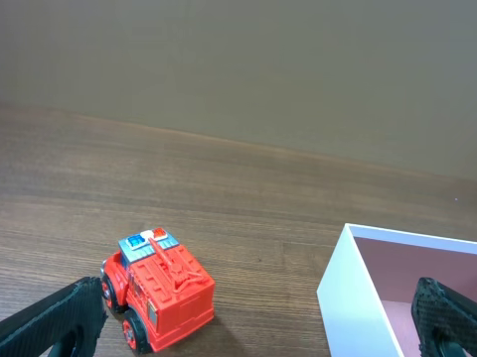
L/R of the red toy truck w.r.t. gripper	left
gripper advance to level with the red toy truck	80 mm
